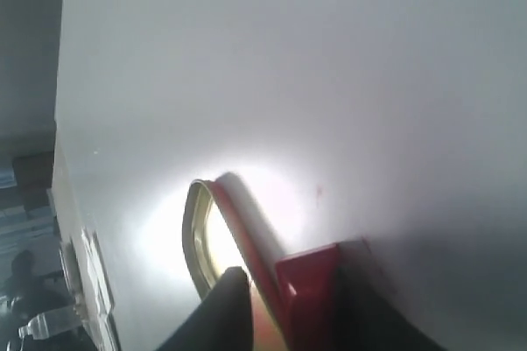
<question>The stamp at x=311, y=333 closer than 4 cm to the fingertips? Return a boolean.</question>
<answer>true</answer>
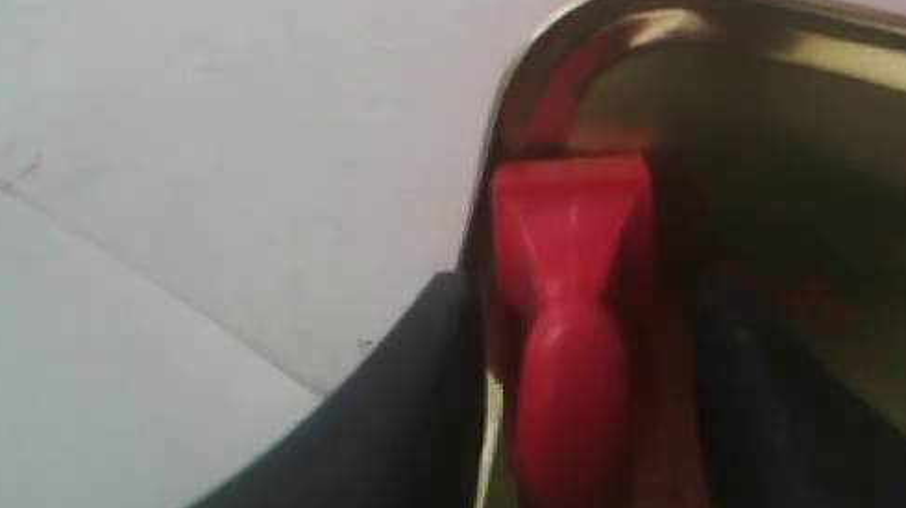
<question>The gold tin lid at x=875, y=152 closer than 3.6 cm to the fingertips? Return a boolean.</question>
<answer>false</answer>
